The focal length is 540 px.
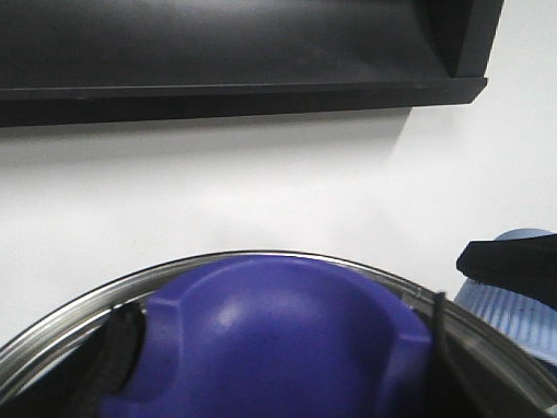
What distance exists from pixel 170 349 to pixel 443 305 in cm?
9.2

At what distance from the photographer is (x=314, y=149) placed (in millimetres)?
465

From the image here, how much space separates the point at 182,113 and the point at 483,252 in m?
0.190

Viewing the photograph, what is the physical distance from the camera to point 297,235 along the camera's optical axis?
1.599ft

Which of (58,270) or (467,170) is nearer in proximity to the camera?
(58,270)

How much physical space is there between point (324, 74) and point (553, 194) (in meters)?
0.400

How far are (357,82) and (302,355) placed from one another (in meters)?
0.304

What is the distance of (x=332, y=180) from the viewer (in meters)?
0.485

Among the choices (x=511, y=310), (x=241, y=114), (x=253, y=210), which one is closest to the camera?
(x=511, y=310)

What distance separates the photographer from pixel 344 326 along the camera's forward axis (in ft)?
0.382

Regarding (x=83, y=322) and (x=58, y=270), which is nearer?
(x=83, y=322)

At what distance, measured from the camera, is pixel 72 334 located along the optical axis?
0.157 m

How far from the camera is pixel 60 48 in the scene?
0.986 ft

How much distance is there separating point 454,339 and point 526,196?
0.583 metres

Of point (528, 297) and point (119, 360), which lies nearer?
point (119, 360)

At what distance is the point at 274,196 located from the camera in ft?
1.513

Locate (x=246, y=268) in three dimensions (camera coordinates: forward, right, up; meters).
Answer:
(0.119, -0.007, -0.013)

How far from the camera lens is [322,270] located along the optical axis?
12.2 cm

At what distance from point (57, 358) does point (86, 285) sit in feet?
0.881

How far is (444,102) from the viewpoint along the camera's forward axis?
17.17 inches

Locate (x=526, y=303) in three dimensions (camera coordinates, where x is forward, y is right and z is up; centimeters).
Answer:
(25.0, 11.3, -4.3)

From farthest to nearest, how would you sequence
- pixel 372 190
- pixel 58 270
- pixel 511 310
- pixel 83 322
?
pixel 372 190, pixel 58 270, pixel 511 310, pixel 83 322

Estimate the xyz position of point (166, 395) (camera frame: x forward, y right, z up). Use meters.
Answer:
(0.102, -0.021, -0.035)
